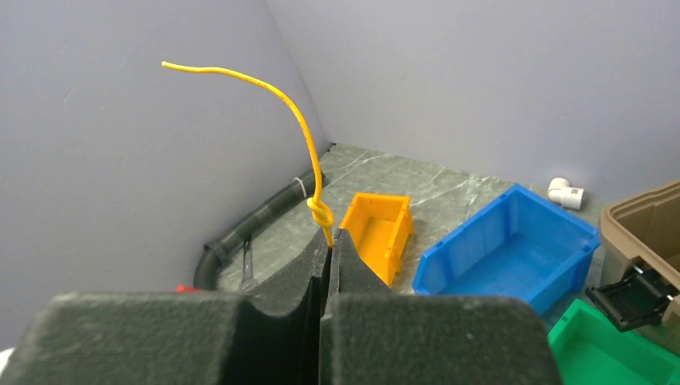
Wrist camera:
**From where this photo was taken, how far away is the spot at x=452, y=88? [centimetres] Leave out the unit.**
67.0

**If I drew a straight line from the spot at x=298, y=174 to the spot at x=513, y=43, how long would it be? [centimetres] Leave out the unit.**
64.2

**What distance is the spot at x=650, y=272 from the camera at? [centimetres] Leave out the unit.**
37.9

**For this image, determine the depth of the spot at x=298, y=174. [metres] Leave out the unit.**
1.010

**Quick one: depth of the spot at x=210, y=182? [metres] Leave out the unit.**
0.807

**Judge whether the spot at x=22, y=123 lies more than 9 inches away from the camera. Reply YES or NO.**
YES

